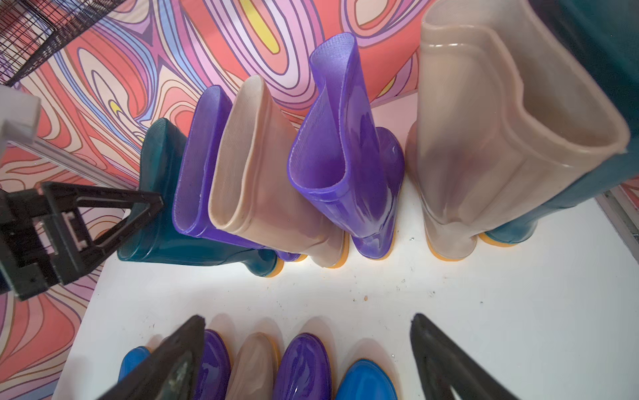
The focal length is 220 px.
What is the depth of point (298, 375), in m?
0.304
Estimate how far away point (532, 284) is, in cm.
28.9
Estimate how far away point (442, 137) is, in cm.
22.0
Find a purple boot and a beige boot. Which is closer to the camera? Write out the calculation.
Purple boot: at (303, 381), depth ≈ 29.9 cm
Beige boot: at (502, 142), depth ≈ 13.2 cm
Depths: 13.2 < 29.9
Closer to the camera: beige boot
